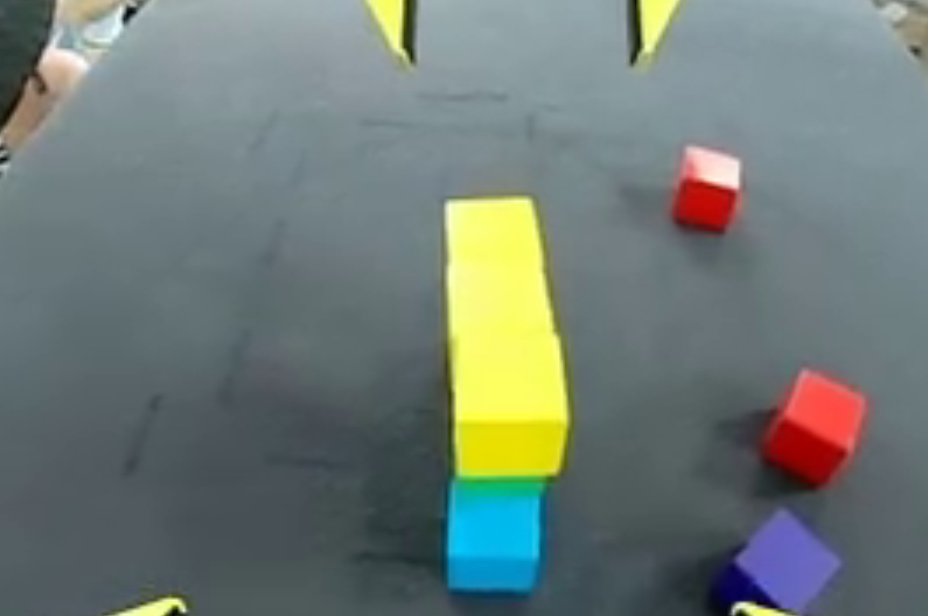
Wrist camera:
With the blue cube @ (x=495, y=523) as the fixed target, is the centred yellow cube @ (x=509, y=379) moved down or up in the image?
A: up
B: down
B: down

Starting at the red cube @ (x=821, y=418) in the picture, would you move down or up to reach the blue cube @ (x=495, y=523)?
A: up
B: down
B: down

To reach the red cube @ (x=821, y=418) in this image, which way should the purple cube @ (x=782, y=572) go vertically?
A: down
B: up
B: up

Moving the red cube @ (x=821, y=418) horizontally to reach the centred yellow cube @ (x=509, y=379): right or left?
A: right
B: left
B: left

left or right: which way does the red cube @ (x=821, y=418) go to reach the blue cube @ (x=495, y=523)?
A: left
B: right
A: left

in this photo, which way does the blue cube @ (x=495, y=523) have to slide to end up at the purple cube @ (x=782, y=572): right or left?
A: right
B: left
A: right

